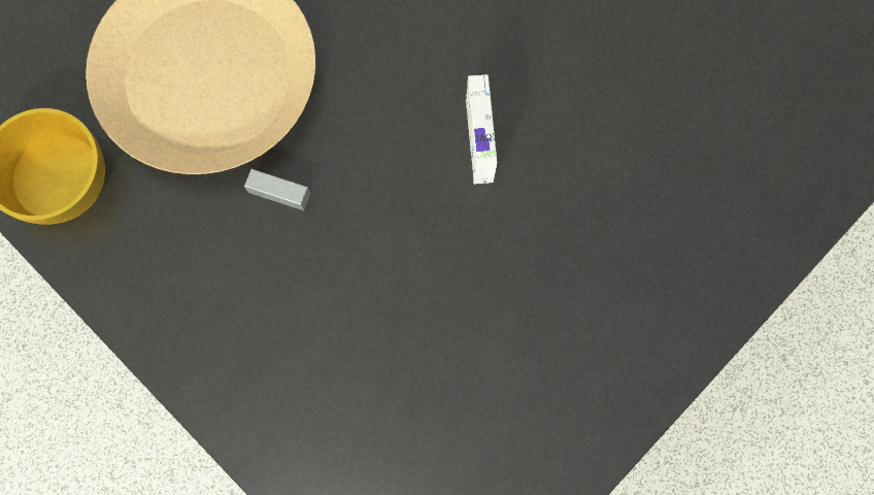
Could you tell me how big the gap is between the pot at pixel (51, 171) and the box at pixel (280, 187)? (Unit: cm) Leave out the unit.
15.2
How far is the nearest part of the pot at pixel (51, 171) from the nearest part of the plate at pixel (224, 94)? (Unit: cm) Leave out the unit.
1.3
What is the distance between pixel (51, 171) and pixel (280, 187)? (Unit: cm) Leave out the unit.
26.2
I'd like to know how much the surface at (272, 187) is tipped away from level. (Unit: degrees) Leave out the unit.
0
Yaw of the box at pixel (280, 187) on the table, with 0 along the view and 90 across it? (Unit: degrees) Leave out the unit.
71
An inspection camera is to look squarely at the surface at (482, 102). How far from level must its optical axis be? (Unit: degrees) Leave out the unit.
90
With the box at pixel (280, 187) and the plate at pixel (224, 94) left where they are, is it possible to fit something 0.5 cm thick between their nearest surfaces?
Yes
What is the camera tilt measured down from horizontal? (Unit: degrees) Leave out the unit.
77
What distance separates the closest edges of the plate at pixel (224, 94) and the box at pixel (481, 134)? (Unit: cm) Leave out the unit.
16.9
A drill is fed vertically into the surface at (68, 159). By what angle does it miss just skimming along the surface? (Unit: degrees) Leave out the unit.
90
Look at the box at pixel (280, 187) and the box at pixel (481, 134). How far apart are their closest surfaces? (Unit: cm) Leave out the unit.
18.0
